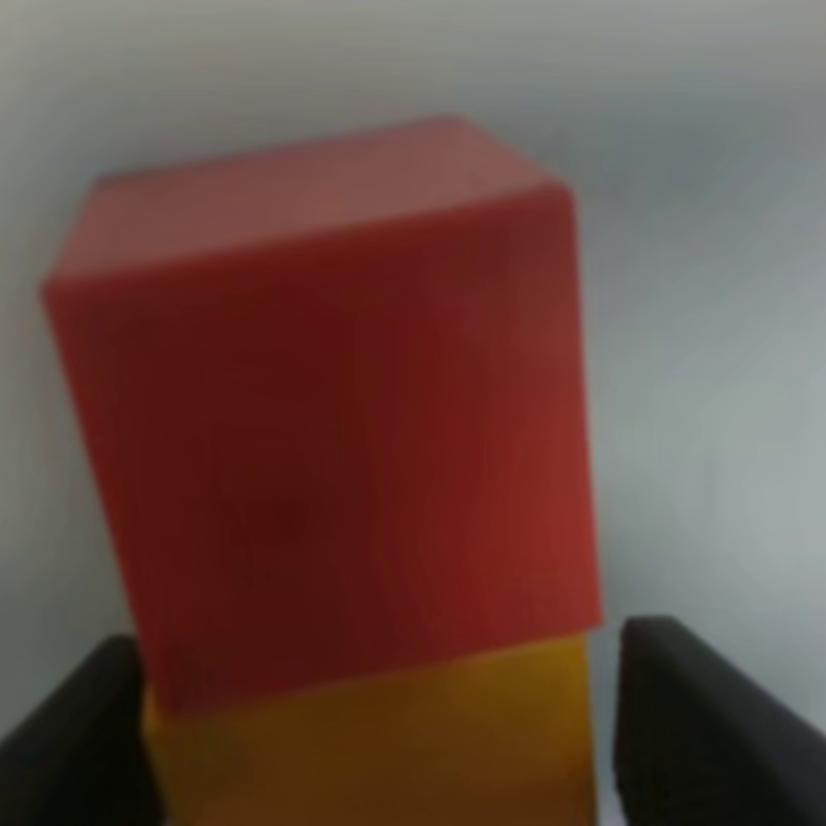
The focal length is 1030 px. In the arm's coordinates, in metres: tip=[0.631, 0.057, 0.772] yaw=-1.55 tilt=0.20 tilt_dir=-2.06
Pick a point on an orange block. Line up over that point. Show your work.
Orange block: pixel (369, 732)
Spot straight below the gripper: (379, 685)
Offset right in the picture ≈ -0.005 m
Offset up in the picture ≈ 0.007 m (measured parallel to the ground, though from here the point appears below the landing spot)
Picture right, in the arm's axes = (cos(yaw), sin(yaw)) = (cos(-1.55), sin(-1.55)) = (0.021, -1.000)
Picture up, in the arm's axes = (-sin(yaw), cos(yaw)) = (1.000, 0.021)
Move = offset right × picture right + offset up × picture up = -0.005 × (0.021, -1.000) + 0.007 × (1.000, 0.021) = (0.007, 0.005) m
Goal = tip + move = (0.631, 0.057) + (0.007, 0.005) = (0.638, 0.062) m
Length of the move = √(0.007² + 0.005²) = 0.009 m
Lined up before the move (within 0.02 m)? 0.009 < 0.02, so yes
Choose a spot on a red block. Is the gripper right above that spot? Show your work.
Red block: pixel (327, 415)
Spot straight below the gripper: (379, 685)
Offset right in the picture ≈ -0.008 m
Offset up in the picture ≈ 0.043 m
Picture right, in the arm's axes = (cos(yaw), sin(yaw)) = (cos(-1.55), sin(-1.55)) = (0.021, -1.000)
Picture up, in the arm's axes = (-sin(yaw), cos(yaw)) = (1.000, 0.021)
Move = offset right × picture right + offset up × picture up = -0.008 × (0.021, -1.000) + 0.043 × (1.000, 0.021) = (0.043, 0.009) m
Goal = tip + move = (0.631, 0.057) + (0.043, 0.009) = (0.674, 0.066) m
Length of the move = √(0.043² + 0.009²) = 0.044 m
Lined up (within 0.02 m)? 0.044 ≥ 0.02, so no
